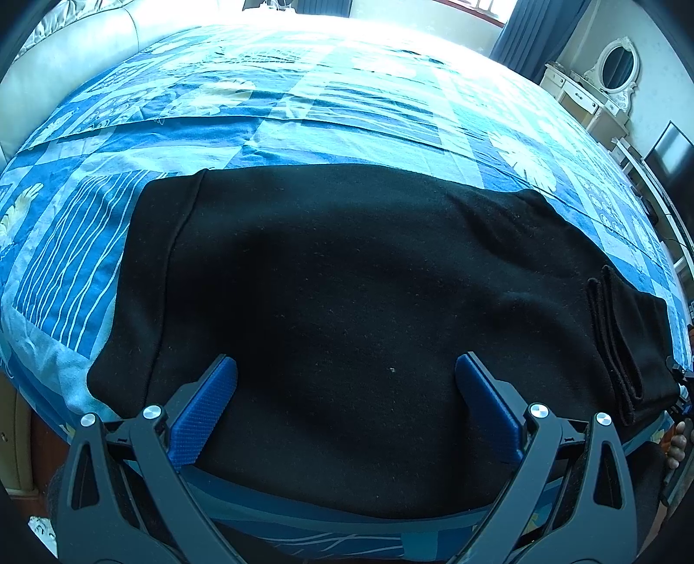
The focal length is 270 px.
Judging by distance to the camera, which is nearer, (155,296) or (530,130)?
(155,296)

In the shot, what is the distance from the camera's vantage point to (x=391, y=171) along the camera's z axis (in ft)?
0.540

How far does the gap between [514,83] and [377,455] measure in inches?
47.12

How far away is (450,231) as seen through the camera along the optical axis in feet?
0.496

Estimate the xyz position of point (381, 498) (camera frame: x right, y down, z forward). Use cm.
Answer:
(1.4, 8.8, 8.2)

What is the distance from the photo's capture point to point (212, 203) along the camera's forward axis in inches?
5.11

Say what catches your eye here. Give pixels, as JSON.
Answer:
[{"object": "dark screen", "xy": [672, 152]}, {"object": "oval mirror", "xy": [616, 70]}]

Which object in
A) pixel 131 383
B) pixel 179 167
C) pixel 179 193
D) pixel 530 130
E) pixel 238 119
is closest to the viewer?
pixel 131 383

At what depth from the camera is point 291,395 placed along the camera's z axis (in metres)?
0.100

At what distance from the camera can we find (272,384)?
0.334 feet

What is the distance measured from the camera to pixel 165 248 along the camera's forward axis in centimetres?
11.4

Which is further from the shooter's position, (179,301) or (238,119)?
(238,119)

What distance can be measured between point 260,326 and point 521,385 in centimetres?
13.9

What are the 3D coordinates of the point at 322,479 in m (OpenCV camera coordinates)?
(-0.009, 0.077, 0.084)

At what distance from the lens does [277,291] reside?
0.114 metres

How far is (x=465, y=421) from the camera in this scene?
0.332ft

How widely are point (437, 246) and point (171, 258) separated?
14.1 centimetres

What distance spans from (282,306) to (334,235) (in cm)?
4.3
